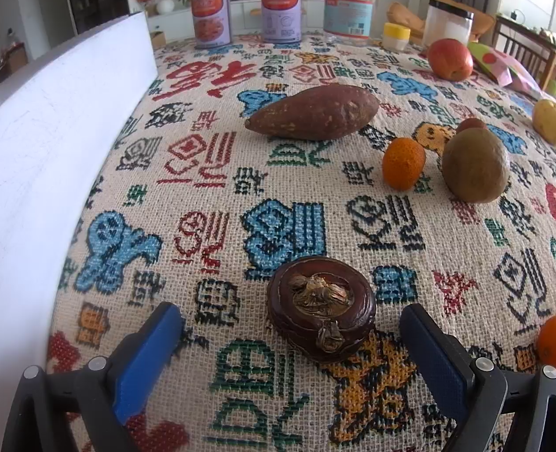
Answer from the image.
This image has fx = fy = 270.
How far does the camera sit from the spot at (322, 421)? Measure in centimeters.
I'd say 8.5 cm.
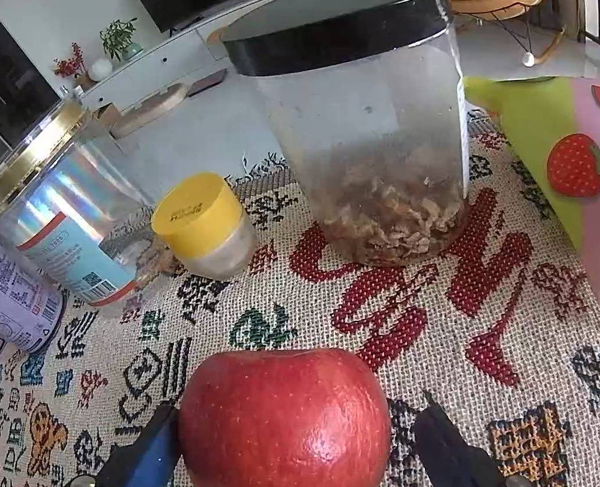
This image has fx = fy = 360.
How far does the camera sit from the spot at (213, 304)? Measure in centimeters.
I'd say 19.1 cm.
